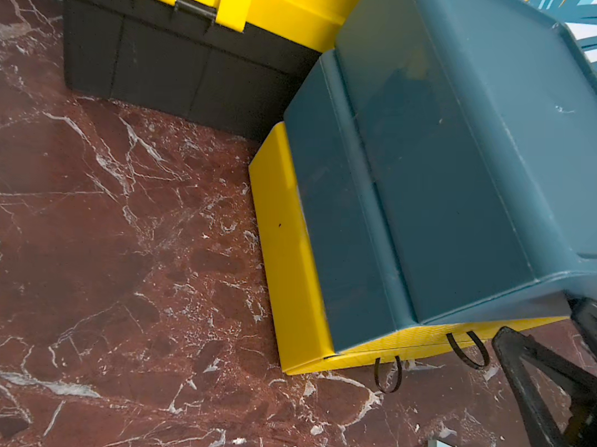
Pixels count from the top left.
The point at 354,445 has a depth from the camera of 33.0 centimetres.
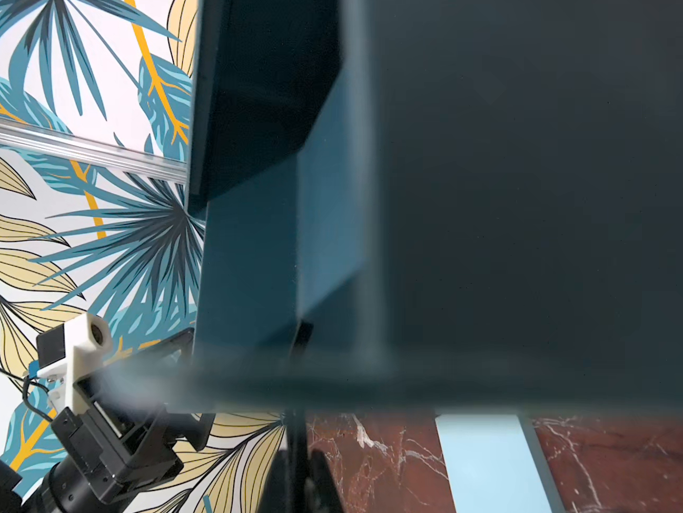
The point at 85,331 has a depth from the camera of 25.8 centimetres.
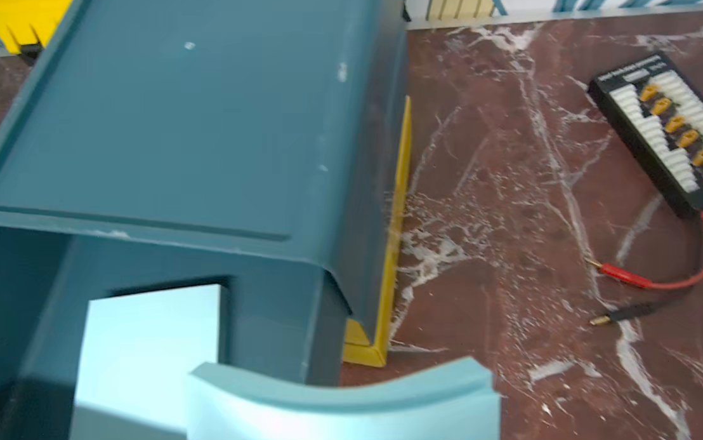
The point at 608,172 has a depth from the camera of 39.0 centimetres.
